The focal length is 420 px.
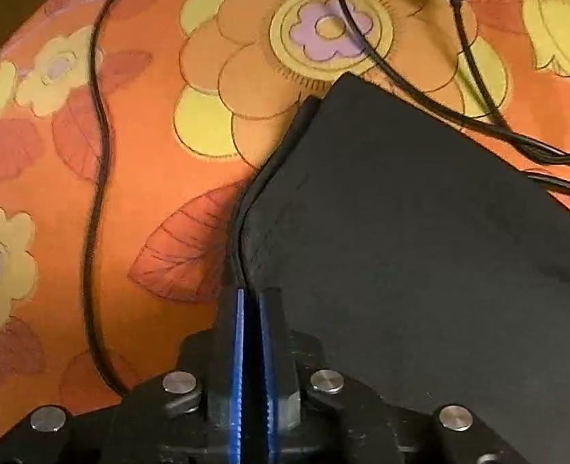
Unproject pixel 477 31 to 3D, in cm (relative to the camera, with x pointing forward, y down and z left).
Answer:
(16.4, -9.0, -9.2)

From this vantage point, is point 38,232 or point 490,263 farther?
point 38,232

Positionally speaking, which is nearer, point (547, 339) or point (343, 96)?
point (547, 339)

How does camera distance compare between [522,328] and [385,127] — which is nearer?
[522,328]

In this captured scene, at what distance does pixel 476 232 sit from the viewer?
0.147 m

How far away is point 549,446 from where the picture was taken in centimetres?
12.4

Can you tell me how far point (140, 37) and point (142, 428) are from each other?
189 millimetres

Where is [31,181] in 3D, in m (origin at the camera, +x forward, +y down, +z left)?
(0.178, -0.023, 0.124)

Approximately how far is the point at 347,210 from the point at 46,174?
0.463ft

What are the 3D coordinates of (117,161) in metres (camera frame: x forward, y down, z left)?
(0.174, -0.031, 0.074)

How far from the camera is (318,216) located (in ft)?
0.516

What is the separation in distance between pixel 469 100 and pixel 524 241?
0.204ft

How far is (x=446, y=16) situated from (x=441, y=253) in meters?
0.112

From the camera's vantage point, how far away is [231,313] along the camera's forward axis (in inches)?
4.14

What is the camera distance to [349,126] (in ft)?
0.532

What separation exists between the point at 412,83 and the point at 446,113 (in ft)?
0.063

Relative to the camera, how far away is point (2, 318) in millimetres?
166

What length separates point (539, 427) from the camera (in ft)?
0.415

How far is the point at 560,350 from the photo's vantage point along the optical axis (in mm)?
132

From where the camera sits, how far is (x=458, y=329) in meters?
0.141

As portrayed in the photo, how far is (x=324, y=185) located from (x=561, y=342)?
114 millimetres
